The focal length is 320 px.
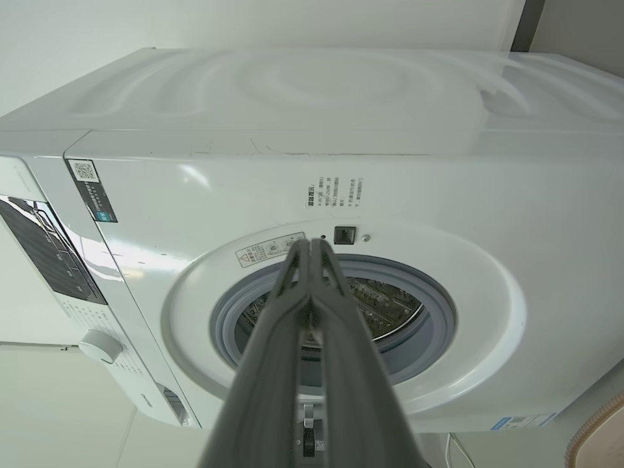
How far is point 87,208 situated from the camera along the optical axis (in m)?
0.287

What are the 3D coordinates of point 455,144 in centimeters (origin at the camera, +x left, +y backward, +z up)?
(-12.3, -27.3, 7.7)

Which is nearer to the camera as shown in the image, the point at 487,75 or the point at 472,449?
the point at 487,75

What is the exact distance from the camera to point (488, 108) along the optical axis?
1.156 feet

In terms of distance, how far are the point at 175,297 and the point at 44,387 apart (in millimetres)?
1455

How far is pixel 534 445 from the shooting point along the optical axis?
710 mm

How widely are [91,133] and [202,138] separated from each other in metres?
0.103

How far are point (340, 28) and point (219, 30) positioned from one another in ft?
0.873

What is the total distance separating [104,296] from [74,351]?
4.661ft

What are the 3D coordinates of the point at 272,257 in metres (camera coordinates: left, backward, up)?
(0.044, -0.354, -0.026)

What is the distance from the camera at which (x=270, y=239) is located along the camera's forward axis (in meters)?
0.334

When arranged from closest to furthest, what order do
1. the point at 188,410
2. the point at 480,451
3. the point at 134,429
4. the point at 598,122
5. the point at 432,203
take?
the point at 432,203
the point at 598,122
the point at 188,410
the point at 480,451
the point at 134,429

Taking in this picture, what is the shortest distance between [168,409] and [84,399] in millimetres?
1016

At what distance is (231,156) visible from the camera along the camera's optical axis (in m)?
0.256

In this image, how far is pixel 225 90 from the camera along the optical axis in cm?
39.6

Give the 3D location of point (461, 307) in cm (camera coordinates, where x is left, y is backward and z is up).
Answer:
(-19.4, -41.4, -9.5)

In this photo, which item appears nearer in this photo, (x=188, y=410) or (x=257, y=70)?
(x=257, y=70)

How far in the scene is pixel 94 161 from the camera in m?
0.255

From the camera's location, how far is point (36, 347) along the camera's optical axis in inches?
54.91

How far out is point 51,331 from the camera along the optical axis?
1339 millimetres

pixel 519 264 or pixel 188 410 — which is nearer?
pixel 519 264

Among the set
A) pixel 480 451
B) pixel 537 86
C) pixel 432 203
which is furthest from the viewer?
pixel 480 451

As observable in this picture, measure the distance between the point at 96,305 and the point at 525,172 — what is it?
1.592 feet
